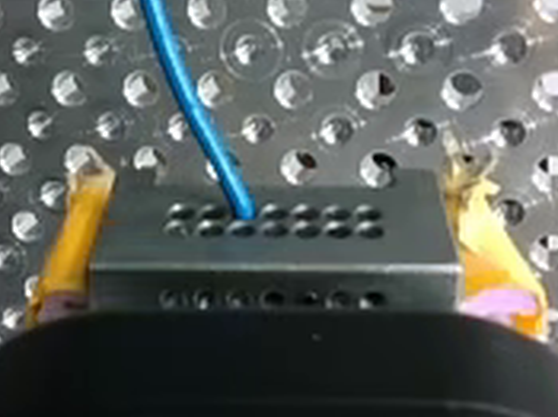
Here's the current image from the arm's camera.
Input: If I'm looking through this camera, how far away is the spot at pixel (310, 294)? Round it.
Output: about 11 centimeters
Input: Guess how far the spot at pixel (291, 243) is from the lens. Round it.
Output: about 11 centimeters
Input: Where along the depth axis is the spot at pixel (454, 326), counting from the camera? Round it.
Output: about 9 centimeters
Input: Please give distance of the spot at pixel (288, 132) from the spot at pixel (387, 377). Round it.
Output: about 16 centimeters
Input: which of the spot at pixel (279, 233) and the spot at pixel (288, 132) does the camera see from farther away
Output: the spot at pixel (288, 132)
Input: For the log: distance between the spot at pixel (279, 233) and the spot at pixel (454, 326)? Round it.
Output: about 3 centimeters
